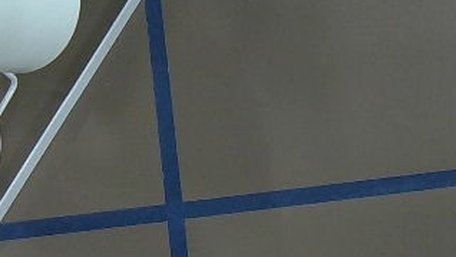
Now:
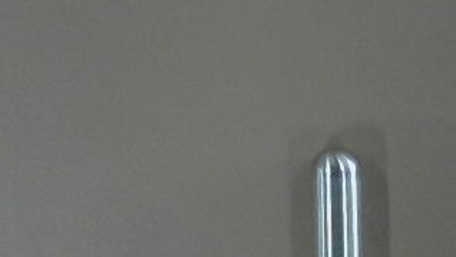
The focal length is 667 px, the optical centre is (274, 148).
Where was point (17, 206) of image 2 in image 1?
out of view
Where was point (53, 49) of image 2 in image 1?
[404, 247]
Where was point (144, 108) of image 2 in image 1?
out of view
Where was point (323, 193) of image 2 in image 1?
out of view
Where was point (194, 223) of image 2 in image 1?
out of view
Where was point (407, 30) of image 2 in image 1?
out of view
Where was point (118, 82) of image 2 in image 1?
out of view
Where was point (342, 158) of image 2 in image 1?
out of view
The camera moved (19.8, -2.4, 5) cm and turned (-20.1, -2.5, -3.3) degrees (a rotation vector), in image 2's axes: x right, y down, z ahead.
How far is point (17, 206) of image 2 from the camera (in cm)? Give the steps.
Same point in image 1: out of view, so can't triangulate
Depth ≈ 34.2 cm
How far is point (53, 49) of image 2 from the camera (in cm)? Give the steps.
Same point in image 1: (404, 247)
Lens distortion: small
Corrected for the turn = (404, 247) rotated by (20.1, 2.5, 3.3) degrees = (437, 19)
Parallax in x = 437 - 53 = 384 px
Pixels from centre = 437 - 274 = 163 px
Depth = (focal length * move right - pixels from centre * move ahead) / parallax = (667 * 19.8 - 163 * 5) / 384 = (13206.6 - 815) / 384 = 12391.6 / 384 = 32.3 cm
